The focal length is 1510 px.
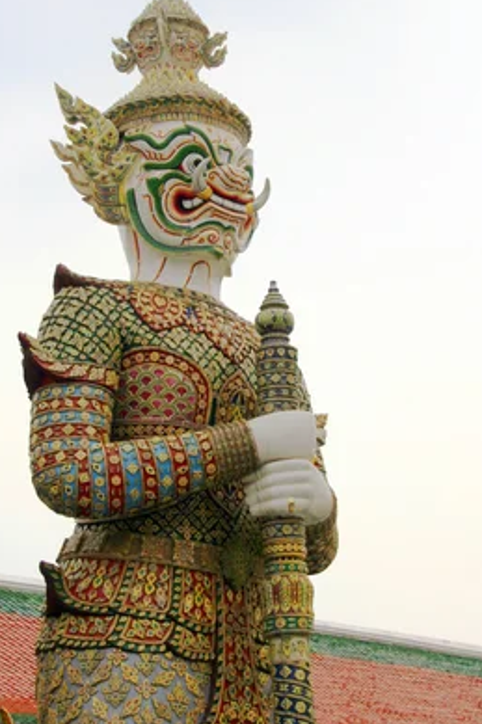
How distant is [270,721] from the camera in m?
4.99

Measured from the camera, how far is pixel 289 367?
16.5ft

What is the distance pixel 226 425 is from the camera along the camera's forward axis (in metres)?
4.87

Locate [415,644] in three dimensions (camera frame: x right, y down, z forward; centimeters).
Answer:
(146, 236, 1264)

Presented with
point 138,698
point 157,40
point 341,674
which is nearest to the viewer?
point 138,698

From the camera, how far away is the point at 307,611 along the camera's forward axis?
474cm

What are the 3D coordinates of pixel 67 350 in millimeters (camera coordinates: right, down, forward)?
(-565, -37, 4942)

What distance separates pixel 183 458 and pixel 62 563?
64cm

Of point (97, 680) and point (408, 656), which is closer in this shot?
point (97, 680)

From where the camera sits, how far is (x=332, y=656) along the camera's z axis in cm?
1186

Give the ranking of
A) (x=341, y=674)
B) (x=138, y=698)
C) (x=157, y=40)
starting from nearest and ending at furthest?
(x=138, y=698), (x=157, y=40), (x=341, y=674)

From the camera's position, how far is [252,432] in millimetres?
4839

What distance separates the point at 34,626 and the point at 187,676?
17.2 feet

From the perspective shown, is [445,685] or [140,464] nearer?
[140,464]

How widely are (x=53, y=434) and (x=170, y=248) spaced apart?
37.6 inches

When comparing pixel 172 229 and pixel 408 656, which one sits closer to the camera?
pixel 172 229

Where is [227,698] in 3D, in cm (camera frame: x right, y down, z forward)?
(-4, 107, 484)

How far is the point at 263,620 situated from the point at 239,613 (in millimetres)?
111

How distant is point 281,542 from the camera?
15.8 feet

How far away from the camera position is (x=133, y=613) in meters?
4.74

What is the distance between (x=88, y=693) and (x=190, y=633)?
1.23 feet

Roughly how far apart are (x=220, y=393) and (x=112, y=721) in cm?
117

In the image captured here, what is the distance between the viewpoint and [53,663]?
480 centimetres
